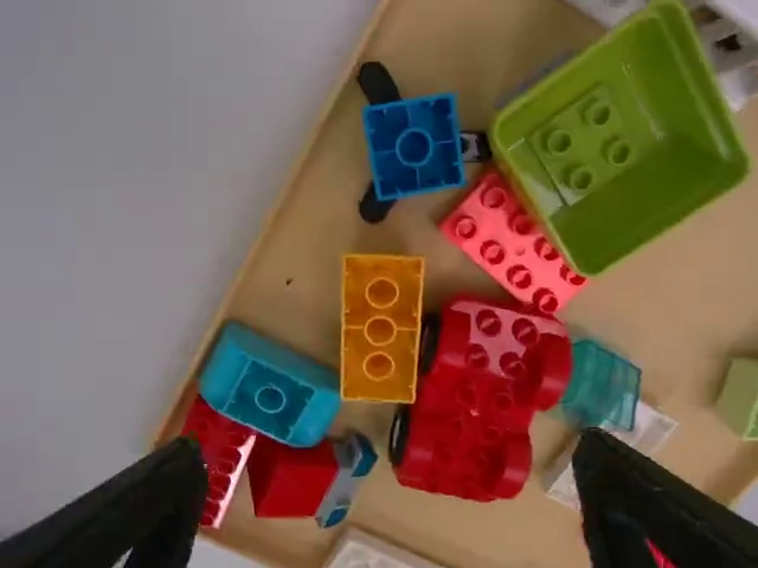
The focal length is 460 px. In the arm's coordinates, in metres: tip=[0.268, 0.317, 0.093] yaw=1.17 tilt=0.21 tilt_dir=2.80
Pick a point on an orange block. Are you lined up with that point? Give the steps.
Orange block: at (381, 328)
Spot straight below the gripper: (393, 311)
Error right in the picture ≈ -0.004 m
Error up in the picture ≈ -0.007 m
Picture right, in the arm's axes = (cos(yaw), sin(yaw)) = (cos(1.17), sin(1.17)) = (0.390, 0.921)
Picture up, in the arm's axes = (-sin(yaw), cos(yaw)) = (-0.921, 0.390)
Move = error right × picture right + error up × picture up = -0.004 × (0.390, 0.921) + (-0.007) × (-0.921, 0.390) = (0.005, -0.006) m
Goal = tip + move = (0.268, 0.317) + (0.005, -0.006) = (0.273, 0.311) m
Distance to move = √(0.005² + (-0.006)²) = 0.008 m
Lined up (within 0.02 m)? 0.008 < 0.02, so yes
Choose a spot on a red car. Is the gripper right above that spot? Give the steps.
Red car: at (474, 404)
Spot straight below the gripper: (393, 311)
Error right in the picture ≈ 0.035 m
Error up in the picture ≈ -0.043 m
Picture right, in the arm's axes = (cos(yaw), sin(yaw)) = (cos(1.17), sin(1.17)) = (0.390, 0.921)
Picture up, in the arm's axes = (-sin(yaw), cos(yaw)) = (-0.921, 0.390)
Move = error right × picture right + error up × picture up = 0.035 × (0.390, 0.921) + (-0.043) × (-0.921, 0.390) = (0.053, 0.015) m
Goal = tip + move = (0.268, 0.317) + (0.053, 0.015) = (0.321, 0.332) m
Distance to move = √(0.053² + 0.015²) = 0.055 m
Lined up (within 0.02 m)? 0.055 ≥ 0.02, so no
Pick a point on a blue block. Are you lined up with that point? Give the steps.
Blue block: at (415, 147)
Spot straight below the gripper: (393, 311)
Error right in the picture ≈ 0.008 m
Error up in the picture ≈ 0.065 m
Picture right, in the arm's axes = (cos(yaw), sin(yaw)) = (cos(1.17), sin(1.17)) = (0.390, 0.921)
Picture up, in the arm's axes = (-sin(yaw), cos(yaw)) = (-0.921, 0.390)
Move = error right × picture right + error up × picture up = 0.008 × (0.390, 0.921) + 0.065 × (-0.921, 0.390) = (-0.057, 0.033) m
Goal = tip + move = (0.268, 0.317) + (-0.057, 0.033) = (0.211, 0.350) m
Distance to move = √((-0.057)² + 0.033²) = 0.066 m
Lined up (within 0.02 m)? 0.066 ≥ 0.02, so no
